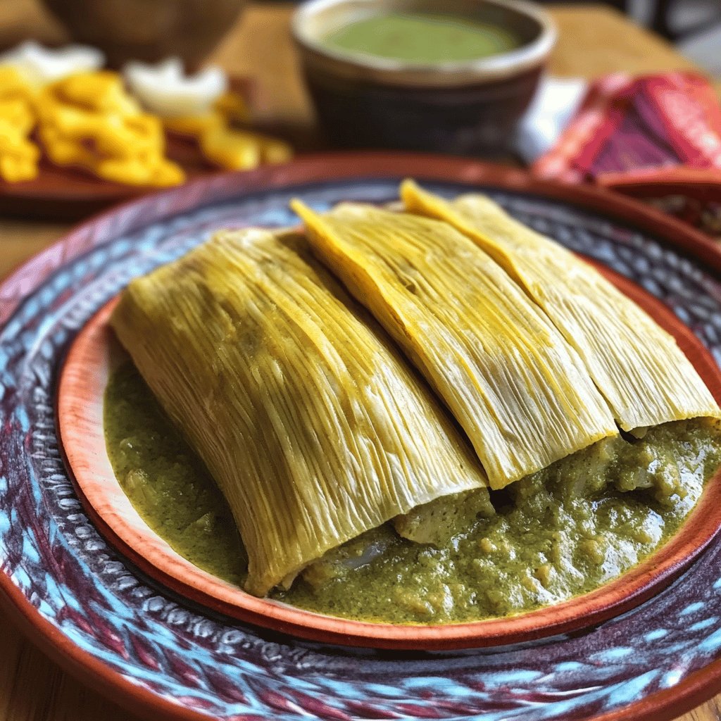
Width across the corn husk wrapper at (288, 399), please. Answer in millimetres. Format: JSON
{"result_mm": 75}

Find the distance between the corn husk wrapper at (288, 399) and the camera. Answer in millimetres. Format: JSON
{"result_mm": 429}

